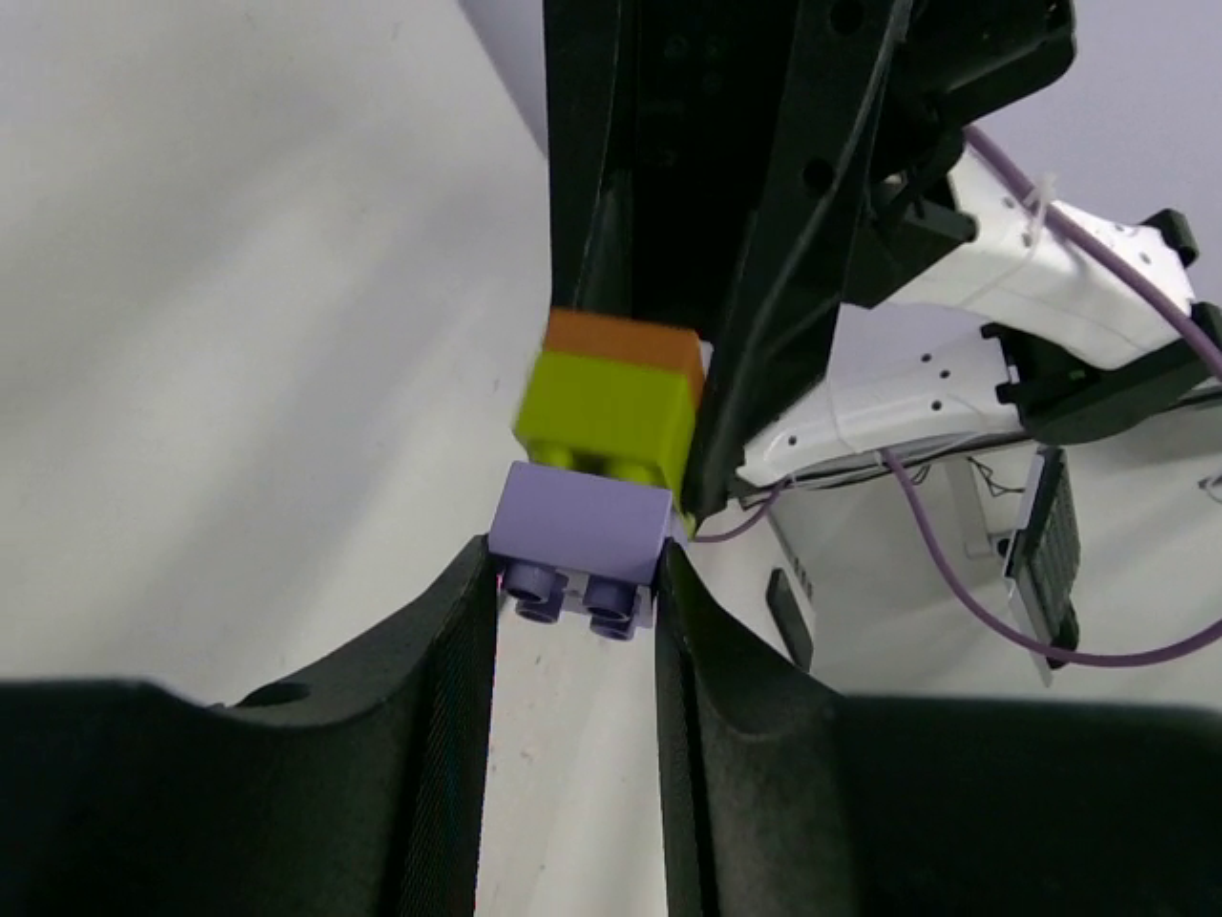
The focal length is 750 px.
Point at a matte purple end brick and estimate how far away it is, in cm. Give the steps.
Pixel: (579, 532)
Edges: (498, 507), (663, 539)
Span in the image = √((663 − 498)² + (539 − 507)²) = 168 px
True span ≈ 3.1 cm
Depth = focal length × true span / span in the image = 750 × 3.1 / 168 = 13.8 cm
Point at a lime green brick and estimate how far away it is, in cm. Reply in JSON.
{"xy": [606, 411], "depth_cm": 15.0}
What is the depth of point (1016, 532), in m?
0.741
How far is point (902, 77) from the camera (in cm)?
24.1
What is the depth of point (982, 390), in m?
0.481
